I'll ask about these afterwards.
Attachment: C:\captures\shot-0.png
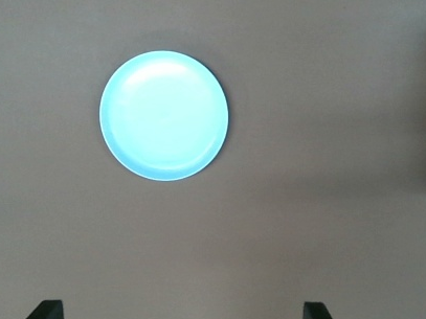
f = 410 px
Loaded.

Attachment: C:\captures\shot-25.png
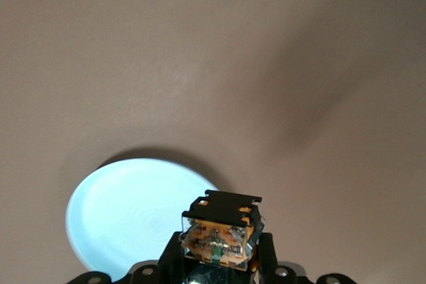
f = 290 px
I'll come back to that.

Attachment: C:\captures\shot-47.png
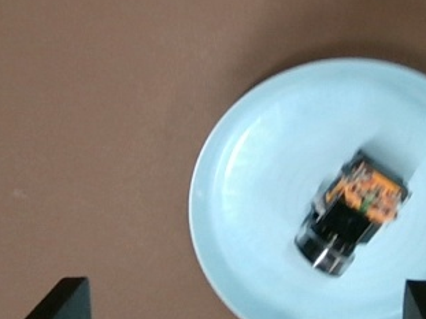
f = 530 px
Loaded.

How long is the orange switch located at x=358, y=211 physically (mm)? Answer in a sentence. The estimated length of the orange switch located at x=358, y=211 is 65 mm.
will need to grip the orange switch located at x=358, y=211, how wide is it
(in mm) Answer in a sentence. The physical width of the orange switch located at x=358, y=211 comes out to 36 mm.
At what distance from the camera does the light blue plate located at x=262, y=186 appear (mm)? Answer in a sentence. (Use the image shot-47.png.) The light blue plate located at x=262, y=186 sits 317 mm from the camera.
